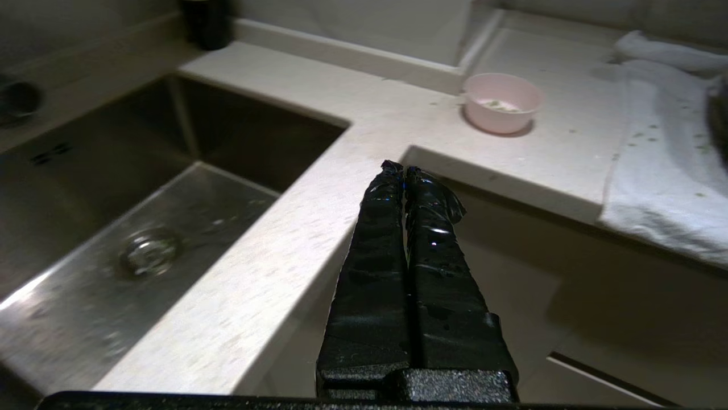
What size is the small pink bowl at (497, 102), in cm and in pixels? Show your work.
Physical size ≈ 12.0 cm
Edges: (466, 101), (540, 105)
Apparent size = √((540 − 466)² + (105 − 101)²) = 74 px
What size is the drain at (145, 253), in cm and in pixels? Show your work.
Physical size ≈ 9.9 cm
Edges: (120, 258), (179, 247)
Apparent size = √((179 − 120)² + (258 − 247)²) = 60 px
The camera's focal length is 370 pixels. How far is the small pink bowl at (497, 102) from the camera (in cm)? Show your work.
Distance from the camera = focal length × physical size ÷ apparent size = 370 × 12.0 ÷ 74 = 60.0 cm
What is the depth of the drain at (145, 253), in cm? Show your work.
Distance from the camera = focal length × physical size ÷ apparent size = 370 × 9.9 ÷ 60 = 61.0 cm
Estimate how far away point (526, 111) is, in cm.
54.7
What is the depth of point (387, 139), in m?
0.551
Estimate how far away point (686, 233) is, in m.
0.441
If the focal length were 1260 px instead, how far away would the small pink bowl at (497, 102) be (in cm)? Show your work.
Distance from the camera = focal length × physical size ÷ apparent size = 1260 × 12.0 ÷ 74 = 204.3 cm
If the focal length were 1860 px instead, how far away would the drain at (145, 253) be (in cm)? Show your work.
Distance from the camera = focal length × physical size ÷ apparent size = 1860 × 9.9 ÷ 60 = 306.9 cm
